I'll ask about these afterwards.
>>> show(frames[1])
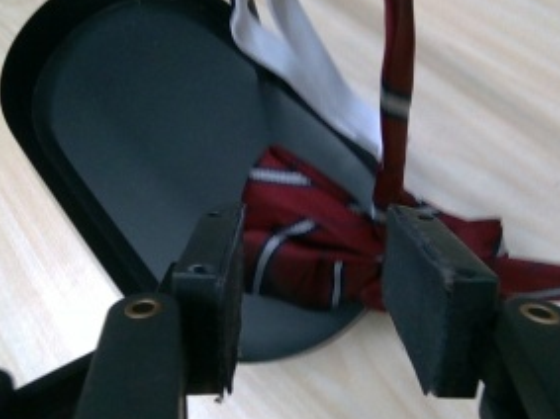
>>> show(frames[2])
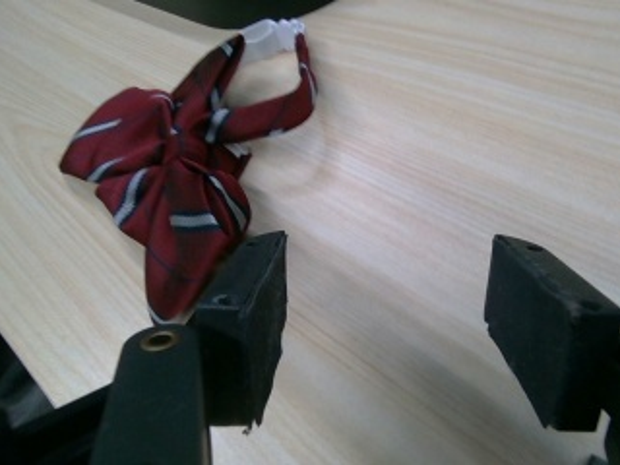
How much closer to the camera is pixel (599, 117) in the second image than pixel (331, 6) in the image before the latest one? 14.1 centimetres
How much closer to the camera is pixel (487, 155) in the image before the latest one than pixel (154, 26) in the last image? 4.0 centimetres
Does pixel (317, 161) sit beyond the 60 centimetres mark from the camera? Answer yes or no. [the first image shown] No
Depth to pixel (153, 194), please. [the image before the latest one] 26.1 centimetres
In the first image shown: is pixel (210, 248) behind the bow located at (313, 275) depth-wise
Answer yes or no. No
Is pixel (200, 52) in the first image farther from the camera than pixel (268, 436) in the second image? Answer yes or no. Yes
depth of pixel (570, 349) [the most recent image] 6.6 centimetres
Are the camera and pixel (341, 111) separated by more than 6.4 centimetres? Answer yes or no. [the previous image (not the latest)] Yes
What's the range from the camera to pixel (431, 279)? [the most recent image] 14.2 centimetres
